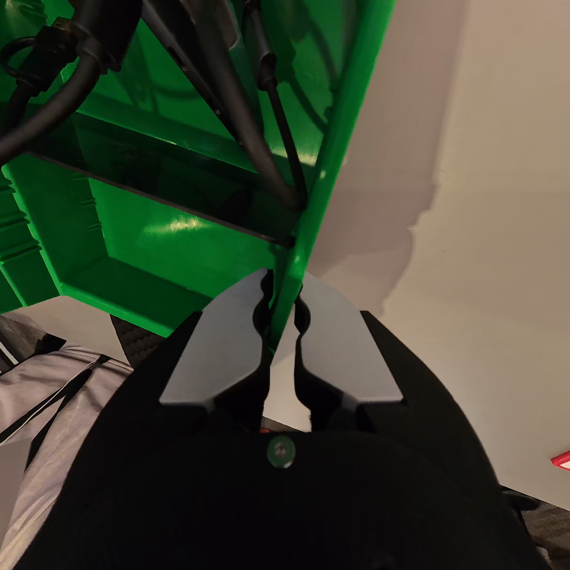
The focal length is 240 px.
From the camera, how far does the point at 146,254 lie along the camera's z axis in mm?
221

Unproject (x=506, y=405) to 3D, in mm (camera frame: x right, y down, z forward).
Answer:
(193, 105, 208)

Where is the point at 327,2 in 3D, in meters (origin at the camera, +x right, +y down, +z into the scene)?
(0.019, -0.123, 0.104)

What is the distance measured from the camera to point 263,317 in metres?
0.11

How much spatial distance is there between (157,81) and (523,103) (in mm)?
188

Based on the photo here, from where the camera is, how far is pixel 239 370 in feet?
0.24

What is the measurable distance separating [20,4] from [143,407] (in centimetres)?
22.0

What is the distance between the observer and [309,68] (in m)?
0.12

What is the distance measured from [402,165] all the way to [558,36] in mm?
66

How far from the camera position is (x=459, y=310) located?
0.565ft

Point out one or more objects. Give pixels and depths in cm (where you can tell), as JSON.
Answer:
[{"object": "pale table", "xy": [478, 247], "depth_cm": 14.6}, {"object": "black divider", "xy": [160, 194]}, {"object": "green bin", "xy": [324, 191], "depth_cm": 8.3}]

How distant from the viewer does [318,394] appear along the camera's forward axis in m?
0.07

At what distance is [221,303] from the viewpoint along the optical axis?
0.328ft

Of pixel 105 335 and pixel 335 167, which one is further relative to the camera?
pixel 105 335

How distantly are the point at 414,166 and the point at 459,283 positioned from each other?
8.5 cm

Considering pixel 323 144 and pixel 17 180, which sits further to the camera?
pixel 17 180

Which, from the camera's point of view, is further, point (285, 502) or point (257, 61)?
point (257, 61)

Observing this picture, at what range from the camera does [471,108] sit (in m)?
0.11
